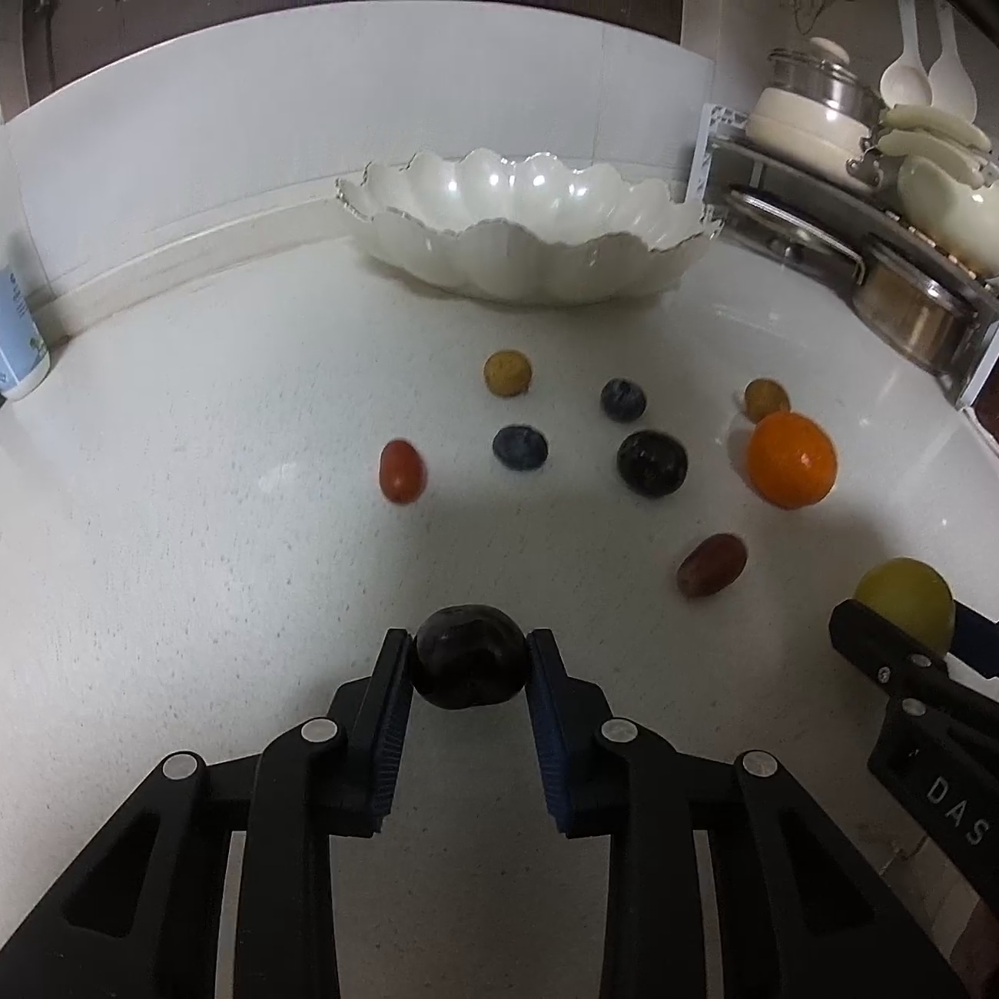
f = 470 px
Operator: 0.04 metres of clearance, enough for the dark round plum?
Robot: Yep
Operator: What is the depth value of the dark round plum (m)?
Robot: About 0.103 metres
